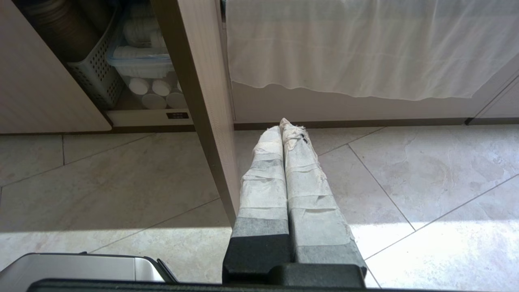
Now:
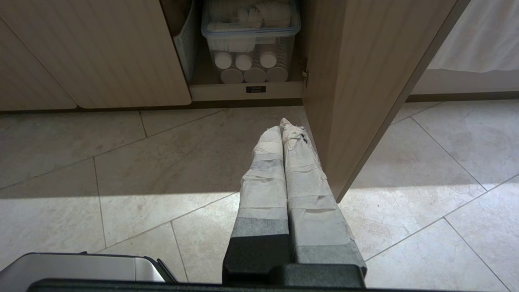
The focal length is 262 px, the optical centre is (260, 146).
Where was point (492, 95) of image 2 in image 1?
[435, 121]
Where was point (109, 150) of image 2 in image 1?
[20, 179]
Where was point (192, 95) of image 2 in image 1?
[112, 120]
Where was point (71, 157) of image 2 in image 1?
out of view
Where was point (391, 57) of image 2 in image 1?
hidden
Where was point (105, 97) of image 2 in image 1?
[17, 123]
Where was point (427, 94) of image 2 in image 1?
[366, 120]
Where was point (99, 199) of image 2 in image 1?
out of view
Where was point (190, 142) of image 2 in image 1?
[108, 171]
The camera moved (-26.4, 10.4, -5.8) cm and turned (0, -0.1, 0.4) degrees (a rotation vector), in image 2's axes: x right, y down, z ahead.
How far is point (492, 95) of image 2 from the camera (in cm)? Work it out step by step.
Same point in image 1: (435, 121)
Lens distortion: small
With the camera's turn undone = (435, 121) rotated by (0, 0.1, -0.4) degrees = (435, 120)
Shift in x = 435 - 492 = -57 px
Pixels from centre = 435 - 260 = 175 px
Depth = (focal length * move right - pixels from centre * move ahead) / shift = (262 * (-26.4) - 175 * (-5.8)) / (-57) = (-6916.8 - (-1015)) / (-57) = -5901.8 / (-57) = 103.5 cm
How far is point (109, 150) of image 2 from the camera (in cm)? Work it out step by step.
Same point in image 1: (20, 179)
Lens distortion: small
With the camera's turn undone = (20, 179) rotated by (0, 0.1, -0.4) degrees = (21, 181)
Shift in x = 21 - 109 = -88 px
Pixels from centre = 21 - 260 = -239 px
Depth = (focal length * move right - pixels from centre * move ahead) / shift = (262 * (-26.4) - (-239) * (-5.8)) / (-88) = (-6916.8 - 1386.2) / (-88) = -8303 / (-88) = 94.4 cm
